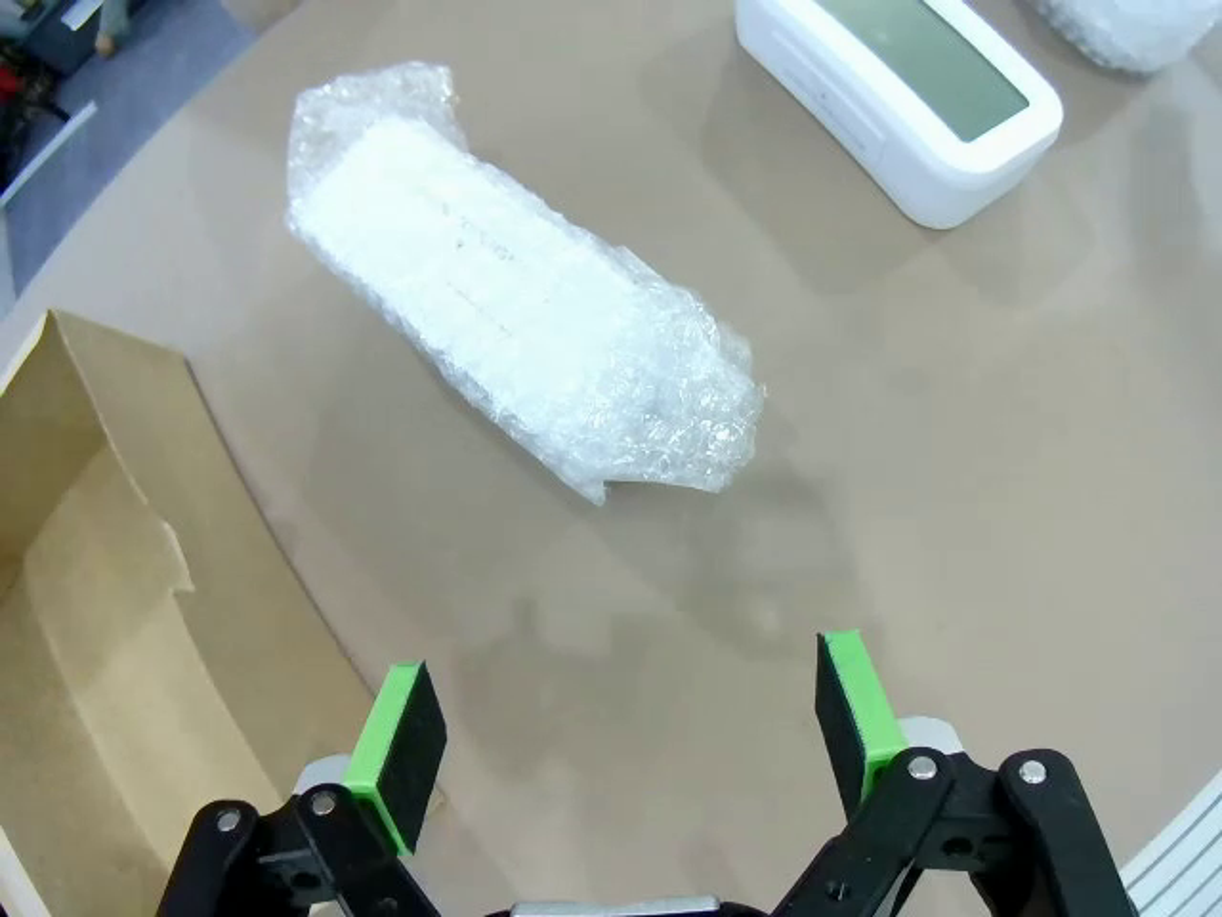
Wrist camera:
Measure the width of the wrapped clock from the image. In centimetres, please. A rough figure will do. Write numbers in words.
Five centimetres
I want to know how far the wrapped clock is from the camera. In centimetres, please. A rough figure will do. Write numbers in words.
Eighteen centimetres
